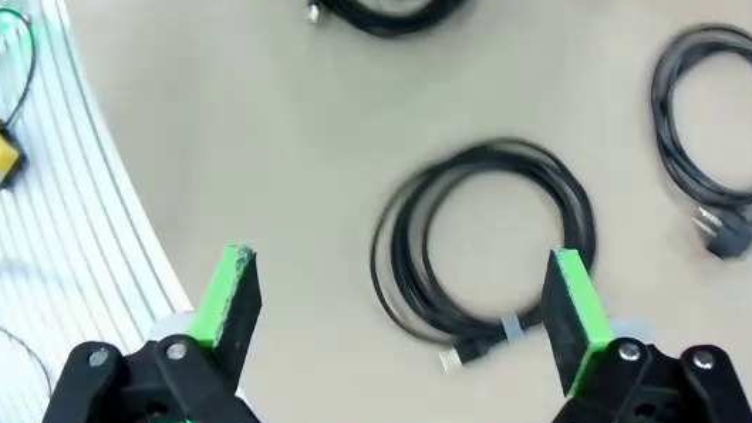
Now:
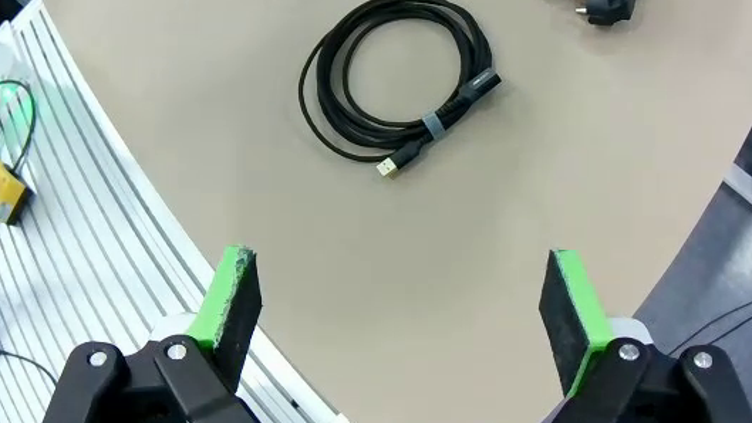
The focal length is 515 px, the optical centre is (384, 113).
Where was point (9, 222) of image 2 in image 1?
[0, 187]
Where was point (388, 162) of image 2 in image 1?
[453, 354]
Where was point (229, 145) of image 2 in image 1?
[275, 269]
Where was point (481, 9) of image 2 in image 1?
[598, 188]
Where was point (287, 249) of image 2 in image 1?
[328, 403]
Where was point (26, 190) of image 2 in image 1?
[19, 157]
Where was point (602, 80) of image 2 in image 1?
[686, 310]
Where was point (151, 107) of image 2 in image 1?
[180, 178]
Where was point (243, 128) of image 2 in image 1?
[294, 254]
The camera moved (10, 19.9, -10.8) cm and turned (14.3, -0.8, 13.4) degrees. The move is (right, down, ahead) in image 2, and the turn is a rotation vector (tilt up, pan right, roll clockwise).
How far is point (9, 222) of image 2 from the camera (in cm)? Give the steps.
Match in image 1: (0, 187)
Lens distortion: too large to triangulate
Depth by eye ≈ 64.7 cm
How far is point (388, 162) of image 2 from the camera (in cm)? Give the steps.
Match in image 1: (453, 354)
Lens distortion: too large to triangulate
Depth by eye ≈ 39.4 cm
